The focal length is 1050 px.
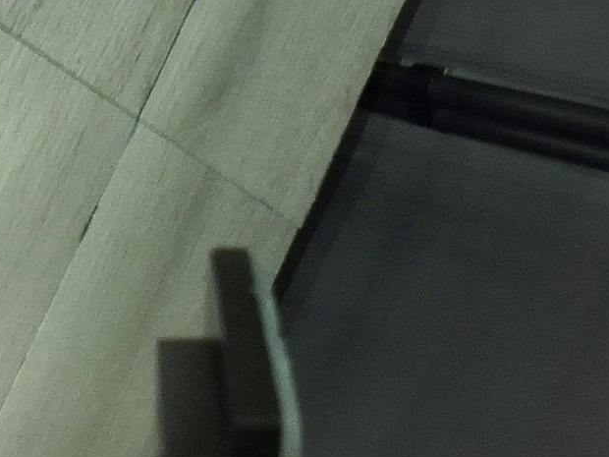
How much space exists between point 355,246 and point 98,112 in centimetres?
28.9

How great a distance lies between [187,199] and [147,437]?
136 mm

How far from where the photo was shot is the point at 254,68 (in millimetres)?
559

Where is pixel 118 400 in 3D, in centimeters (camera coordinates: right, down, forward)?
(-9.8, 9.1, 54.9)

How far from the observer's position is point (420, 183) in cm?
73.0

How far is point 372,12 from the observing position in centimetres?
62.6

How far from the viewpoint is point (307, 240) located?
0.751 m

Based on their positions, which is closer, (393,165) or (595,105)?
(595,105)

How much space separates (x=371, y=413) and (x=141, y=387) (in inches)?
6.64

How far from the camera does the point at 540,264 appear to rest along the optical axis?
0.666 metres

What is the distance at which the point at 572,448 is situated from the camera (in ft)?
2.002

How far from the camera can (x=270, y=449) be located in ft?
0.368

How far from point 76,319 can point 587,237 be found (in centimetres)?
31.9

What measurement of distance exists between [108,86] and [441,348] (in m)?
0.290

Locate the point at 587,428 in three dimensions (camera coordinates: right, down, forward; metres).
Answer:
(0.154, 0.111, 0.613)

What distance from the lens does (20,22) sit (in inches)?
17.01

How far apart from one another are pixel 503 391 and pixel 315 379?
0.398 ft

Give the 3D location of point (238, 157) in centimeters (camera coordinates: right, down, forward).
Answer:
(-3.6, -3.8, 56.9)

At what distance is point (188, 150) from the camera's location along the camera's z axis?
1.758 feet
